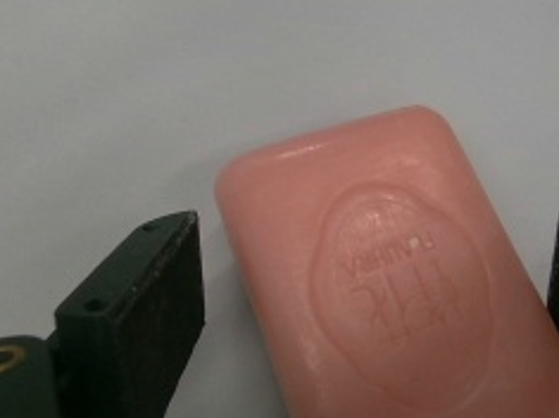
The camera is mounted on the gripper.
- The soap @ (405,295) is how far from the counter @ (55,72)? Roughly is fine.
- Approx. 4 inches.
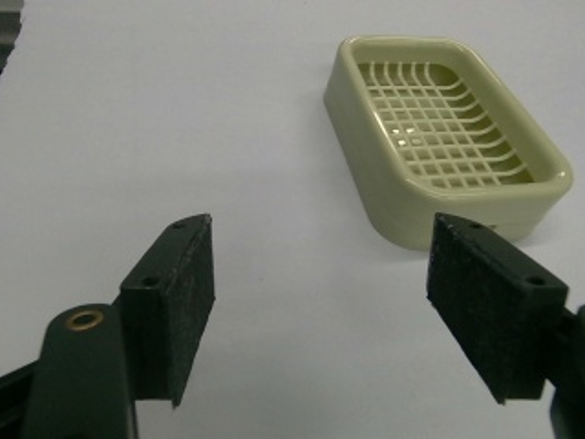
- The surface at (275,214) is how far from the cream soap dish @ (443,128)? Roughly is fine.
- Approx. 4 inches.
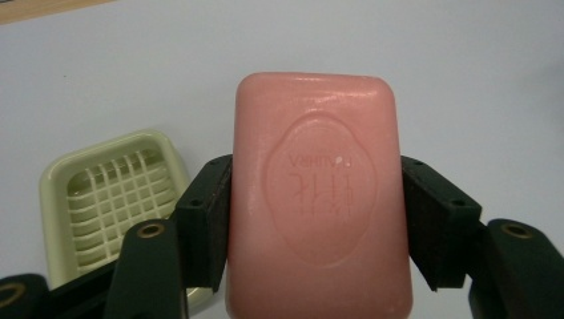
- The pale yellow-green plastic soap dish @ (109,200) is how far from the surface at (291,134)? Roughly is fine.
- Approx. 7 inches.
